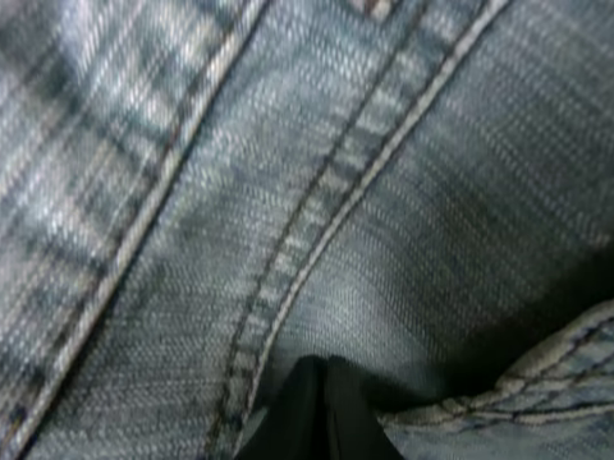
Could you estimate how far the surface at column 502, row 137 is from the camera (inches)?
Answer:
3.5
Give me the depth of the surface at column 117, row 274. (Unit: inches)
Answer:
3.8
What's the range from the camera to the surface at column 477, row 70 (inches)?
Answer:
3.5
